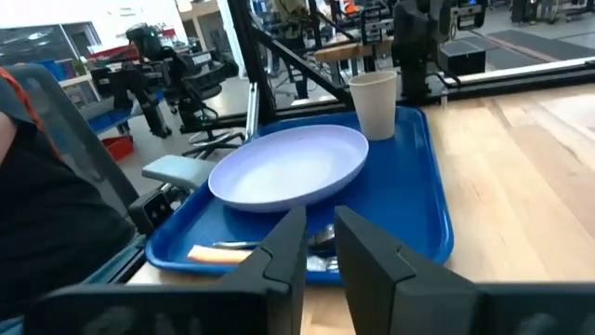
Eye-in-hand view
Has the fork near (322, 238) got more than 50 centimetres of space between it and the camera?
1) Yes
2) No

2

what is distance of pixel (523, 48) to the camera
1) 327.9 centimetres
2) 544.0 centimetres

1

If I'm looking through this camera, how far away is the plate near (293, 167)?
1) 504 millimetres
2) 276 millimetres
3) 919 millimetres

1

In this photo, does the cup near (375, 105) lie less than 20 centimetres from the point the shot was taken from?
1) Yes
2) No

2

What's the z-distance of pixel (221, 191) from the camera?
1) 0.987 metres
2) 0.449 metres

2

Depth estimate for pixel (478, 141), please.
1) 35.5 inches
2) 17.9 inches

2

